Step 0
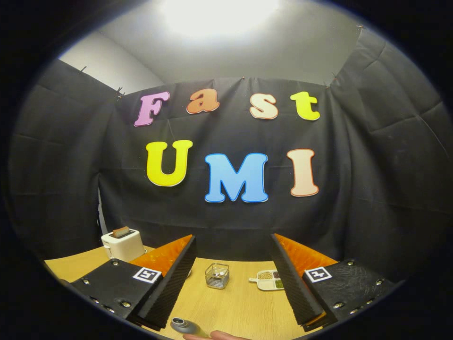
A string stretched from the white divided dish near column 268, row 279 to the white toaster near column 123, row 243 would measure 26 inches.
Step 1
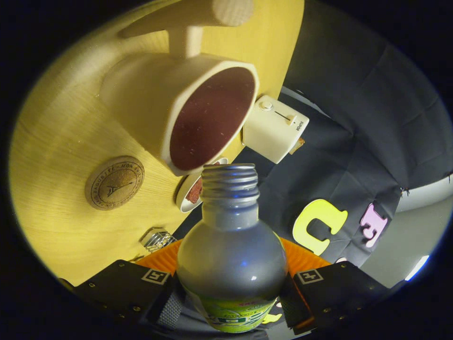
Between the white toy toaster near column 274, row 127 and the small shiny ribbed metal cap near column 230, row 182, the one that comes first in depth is the small shiny ribbed metal cap.
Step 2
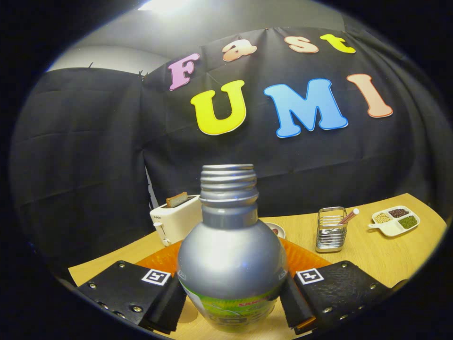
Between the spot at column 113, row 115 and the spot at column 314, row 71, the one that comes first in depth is the spot at column 314, row 71.
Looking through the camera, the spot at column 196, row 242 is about 3 inches away.
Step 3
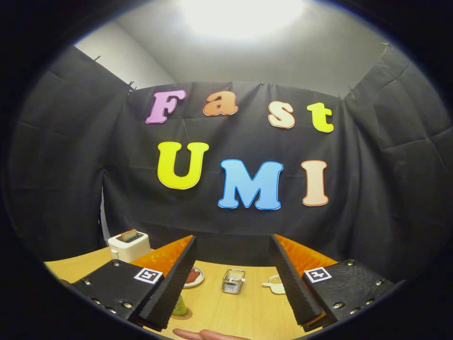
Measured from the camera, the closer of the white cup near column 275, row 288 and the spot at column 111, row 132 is the white cup near column 275, row 288.
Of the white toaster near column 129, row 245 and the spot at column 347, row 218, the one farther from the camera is the spot at column 347, row 218.
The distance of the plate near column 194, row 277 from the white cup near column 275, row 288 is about 13 inches.
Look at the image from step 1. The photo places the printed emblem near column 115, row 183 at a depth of 7 inches.
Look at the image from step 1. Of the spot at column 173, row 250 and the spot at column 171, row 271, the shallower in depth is the spot at column 171, row 271.
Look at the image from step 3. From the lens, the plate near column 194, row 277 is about 18 inches away.
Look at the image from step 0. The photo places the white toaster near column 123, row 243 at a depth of 20 inches.
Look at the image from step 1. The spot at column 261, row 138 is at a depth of 17 inches.
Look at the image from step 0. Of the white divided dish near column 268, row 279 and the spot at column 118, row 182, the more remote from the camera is the spot at column 118, row 182.
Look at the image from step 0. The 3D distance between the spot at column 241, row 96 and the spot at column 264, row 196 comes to 29 inches.
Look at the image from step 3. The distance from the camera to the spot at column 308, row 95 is 35 inches.
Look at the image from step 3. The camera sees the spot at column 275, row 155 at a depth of 32 inches.
